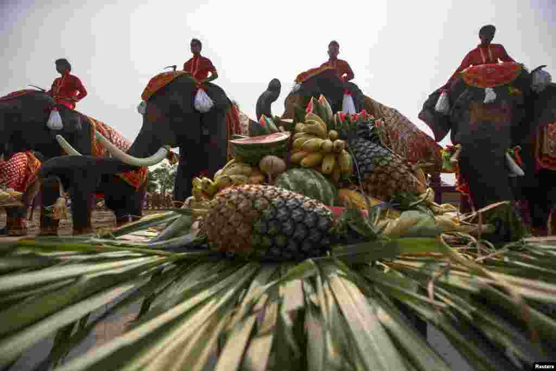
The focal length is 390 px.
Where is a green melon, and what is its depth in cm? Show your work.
Location: (308, 184)
Edge pixels: (279, 175), (337, 195)
Size in pixels = √((337 - 279)² + (195 - 175)²) = 61 px
Physical size ≈ 12.8 cm
Distance = focal length · physical size / size in pixels = 390 · 12.8 / 61 = 81.8 cm
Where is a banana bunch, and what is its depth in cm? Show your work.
Location: (226, 179)
Edge pixels: (192, 190), (258, 169)
Size in pixels = √((258 - 192)² + (190 - 169)²) = 69 px
Physical size ≈ 15.5 cm
Distance = focal length · physical size / size in pixels = 390 · 15.5 / 69 = 87.6 cm
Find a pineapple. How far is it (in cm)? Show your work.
Location: (269, 224)
Edge pixels: (205, 217), (333, 230)
Size in pixels = √((333 - 205)² + (230 - 217)²) = 129 px
Physical size ≈ 19.8 cm
Distance = focal length · physical size / size in pixels = 390 · 19.8 / 129 = 59.9 cm
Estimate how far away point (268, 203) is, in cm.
60.6
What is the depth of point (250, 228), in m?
0.586
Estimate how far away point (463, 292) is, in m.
0.451
